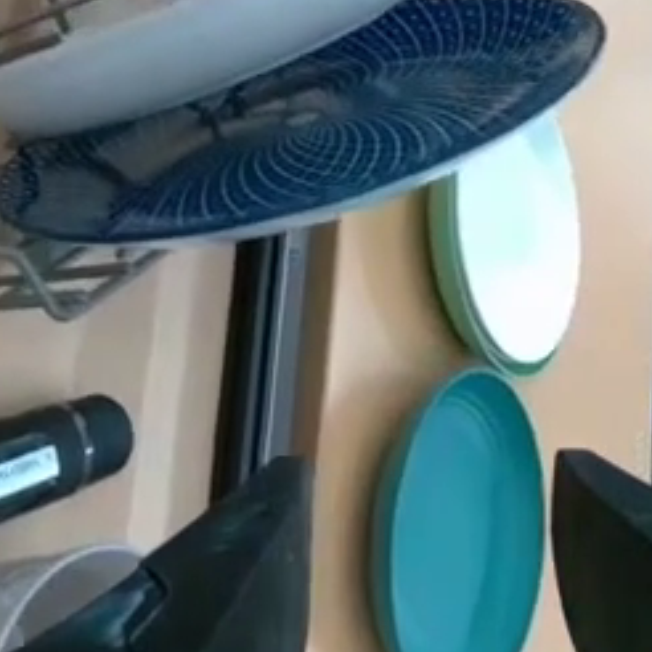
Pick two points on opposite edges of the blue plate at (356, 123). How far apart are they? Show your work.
Actual size ≈ 17.9 cm
Edge pixels: (38, 235), (600, 21)
Size in the image = √((600 − 38)² + (235 − 21)²) = 601 px
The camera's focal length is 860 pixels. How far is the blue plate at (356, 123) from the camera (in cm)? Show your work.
Distance from the camera = focal length × actual size / size in the image = 860 × 17.9 / 601 = 25.6 cm
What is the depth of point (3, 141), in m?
0.356
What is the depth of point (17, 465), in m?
0.319
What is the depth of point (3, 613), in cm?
25.4
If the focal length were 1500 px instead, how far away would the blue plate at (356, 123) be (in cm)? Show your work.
Distance from the camera = focal length × actual size / size in the image = 1500 × 17.9 / 601 = 44.7 cm
